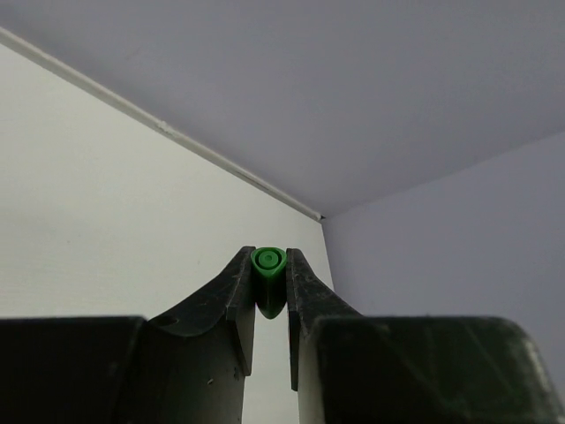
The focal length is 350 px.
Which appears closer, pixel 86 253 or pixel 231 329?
pixel 231 329

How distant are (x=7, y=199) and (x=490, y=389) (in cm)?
40.3

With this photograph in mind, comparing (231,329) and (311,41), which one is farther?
(311,41)

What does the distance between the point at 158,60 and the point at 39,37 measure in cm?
13.0

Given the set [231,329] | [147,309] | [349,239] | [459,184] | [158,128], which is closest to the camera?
[231,329]

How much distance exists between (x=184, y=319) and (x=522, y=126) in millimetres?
812

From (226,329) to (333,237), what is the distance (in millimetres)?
897

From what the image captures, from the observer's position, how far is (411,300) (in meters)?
0.80

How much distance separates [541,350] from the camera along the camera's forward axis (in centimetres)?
64.5

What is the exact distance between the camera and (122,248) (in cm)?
40.3

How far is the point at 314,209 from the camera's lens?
0.93 metres

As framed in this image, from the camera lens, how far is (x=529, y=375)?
1.20 inches

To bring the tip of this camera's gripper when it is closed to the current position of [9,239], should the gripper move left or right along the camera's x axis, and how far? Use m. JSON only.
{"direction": "left", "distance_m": 0.244}

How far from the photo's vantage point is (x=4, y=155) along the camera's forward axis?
331mm

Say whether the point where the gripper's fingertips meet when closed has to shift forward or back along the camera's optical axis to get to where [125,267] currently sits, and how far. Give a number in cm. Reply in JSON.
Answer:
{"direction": "forward", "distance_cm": 25.0}

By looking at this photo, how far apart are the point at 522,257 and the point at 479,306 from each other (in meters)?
0.13

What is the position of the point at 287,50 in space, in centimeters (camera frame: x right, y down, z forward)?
(0.3, -22.0, 45.5)

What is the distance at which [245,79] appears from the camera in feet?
1.61

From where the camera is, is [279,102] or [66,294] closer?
[66,294]

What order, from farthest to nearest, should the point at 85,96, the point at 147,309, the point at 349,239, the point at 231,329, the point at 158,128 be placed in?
1. the point at 349,239
2. the point at 158,128
3. the point at 85,96
4. the point at 147,309
5. the point at 231,329

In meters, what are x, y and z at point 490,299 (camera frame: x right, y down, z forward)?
(0.428, 0.173, 0.714)

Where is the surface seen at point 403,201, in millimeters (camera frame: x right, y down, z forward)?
(300, -38, 878)

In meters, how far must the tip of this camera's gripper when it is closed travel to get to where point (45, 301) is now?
0.28

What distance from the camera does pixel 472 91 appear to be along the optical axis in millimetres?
570

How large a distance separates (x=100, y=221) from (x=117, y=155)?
0.10 m

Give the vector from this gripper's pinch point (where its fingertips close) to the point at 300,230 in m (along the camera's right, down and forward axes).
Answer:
(0.043, 0.015, 0.671)

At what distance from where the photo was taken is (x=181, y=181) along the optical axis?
53.1 centimetres
